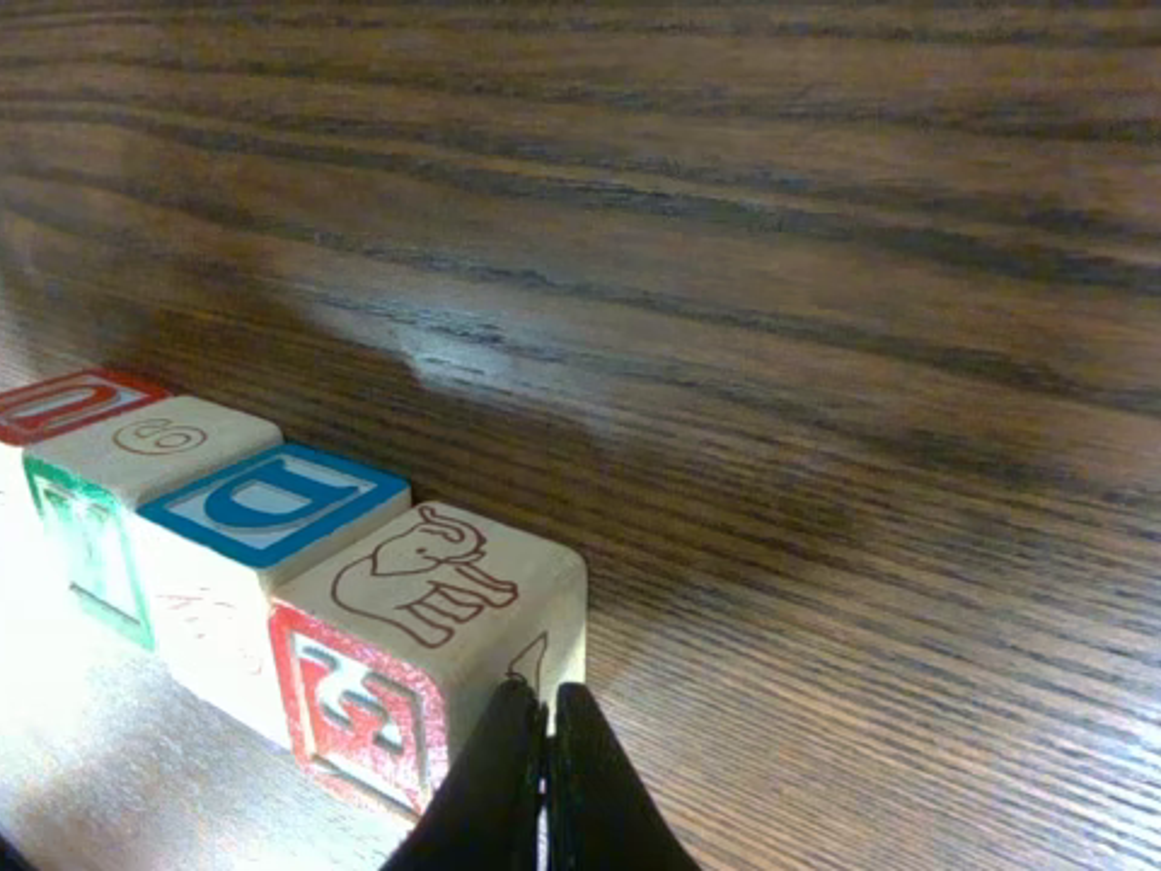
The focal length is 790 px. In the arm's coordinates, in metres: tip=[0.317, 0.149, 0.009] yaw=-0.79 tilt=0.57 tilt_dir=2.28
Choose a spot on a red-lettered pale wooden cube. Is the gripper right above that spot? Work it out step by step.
Red-lettered pale wooden cube: pixel (436, 613)
Where the gripper would land: (609, 643)
Error right in the picture ≈ -0.012 m
Error up in the picture ≈ 0.013 m
Picture right, in the arm's axes = (cos(yaw), sin(yaw)) = (cos(-0.79), sin(-0.79)) = (0.704, -0.710)
Picture up, in the arm's axes = (-sin(yaw), cos(yaw)) = (0.710, 0.704)
Move = error right × picture right + error up × picture up = -0.012 × (0.704, -0.710) + 0.013 × (0.710, 0.704) = (0.001, 0.018) m
Target = tip + move = (0.317, 0.149) + (0.001, 0.018) = (0.318, 0.167) m
Distance to move = √(0.001² + 0.018²) = 0.018 m
Lined up (within 0.02 m)? 0.018 < 0.02, so yes
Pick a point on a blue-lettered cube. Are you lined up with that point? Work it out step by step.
Blue-lettered cube: pixel (247, 528)
Where the gripper would land: (609, 643)
Error right in the picture ≈ -0.043 m
Error up in the picture ≈ 0.016 m
Picture right, in the arm's axes = (cos(yaw), sin(yaw)) = (cos(-0.79), sin(-0.79)) = (0.704, -0.710)
Picture up, in the arm's axes = (-sin(yaw), cos(yaw)) = (0.710, 0.704)
Move = error right × picture right + error up × picture up = -0.043 × (0.704, -0.710) + 0.016 × (0.710, 0.704) = (-0.019, 0.042) m
Target = tip + move = (0.317, 0.149) + (-0.019, 0.042) = (0.298, 0.191) m
Distance to move = √((-0.019)² + 0.042²) = 0.046 m
Lined up (within 0.02 m)? 0.046 ≥ 0.02, so no
